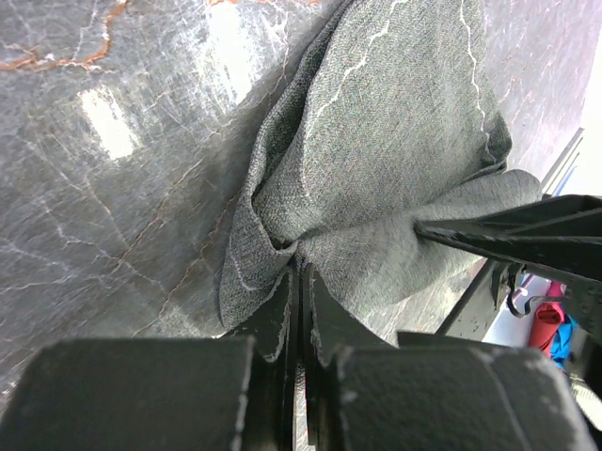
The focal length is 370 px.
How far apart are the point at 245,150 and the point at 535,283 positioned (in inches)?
23.30

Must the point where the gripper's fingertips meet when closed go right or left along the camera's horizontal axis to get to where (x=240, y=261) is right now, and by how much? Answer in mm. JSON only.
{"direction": "left", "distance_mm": 23}

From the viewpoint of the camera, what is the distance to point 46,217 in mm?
94

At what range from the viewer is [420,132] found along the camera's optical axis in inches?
8.38

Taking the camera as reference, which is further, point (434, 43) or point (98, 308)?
point (434, 43)

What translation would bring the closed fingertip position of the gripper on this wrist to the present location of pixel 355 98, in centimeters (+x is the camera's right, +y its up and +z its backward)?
(2.4, 7.7, -1.7)

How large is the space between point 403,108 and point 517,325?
0.611 m

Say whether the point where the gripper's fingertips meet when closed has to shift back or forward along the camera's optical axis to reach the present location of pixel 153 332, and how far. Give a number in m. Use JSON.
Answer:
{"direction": "back", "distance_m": 0.023}

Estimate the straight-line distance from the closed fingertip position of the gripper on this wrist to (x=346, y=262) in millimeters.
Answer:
22

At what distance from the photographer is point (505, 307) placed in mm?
531

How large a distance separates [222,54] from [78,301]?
0.283ft

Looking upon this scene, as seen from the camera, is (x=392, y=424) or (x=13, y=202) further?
(x=13, y=202)

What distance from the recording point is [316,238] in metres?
0.158

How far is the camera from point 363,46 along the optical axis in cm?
16.0

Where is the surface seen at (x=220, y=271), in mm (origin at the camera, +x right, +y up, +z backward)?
(-32, -17, -140)

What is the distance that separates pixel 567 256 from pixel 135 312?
155 mm

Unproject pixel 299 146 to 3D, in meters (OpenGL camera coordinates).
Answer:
(-0.003, 0.031, -0.141)

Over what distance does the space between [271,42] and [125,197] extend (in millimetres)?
73

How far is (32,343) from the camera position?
9.9cm

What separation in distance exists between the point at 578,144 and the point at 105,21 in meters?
0.754

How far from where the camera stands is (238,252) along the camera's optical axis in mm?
138

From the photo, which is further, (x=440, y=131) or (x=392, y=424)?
(x=440, y=131)

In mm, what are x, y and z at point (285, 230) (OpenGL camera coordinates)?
(-8, -1, -150)

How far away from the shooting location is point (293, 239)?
15.5 cm

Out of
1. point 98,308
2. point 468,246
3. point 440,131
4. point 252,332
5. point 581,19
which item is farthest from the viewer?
point 581,19

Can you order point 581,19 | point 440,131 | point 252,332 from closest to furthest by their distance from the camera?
point 252,332, point 440,131, point 581,19

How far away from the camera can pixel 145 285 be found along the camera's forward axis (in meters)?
0.119
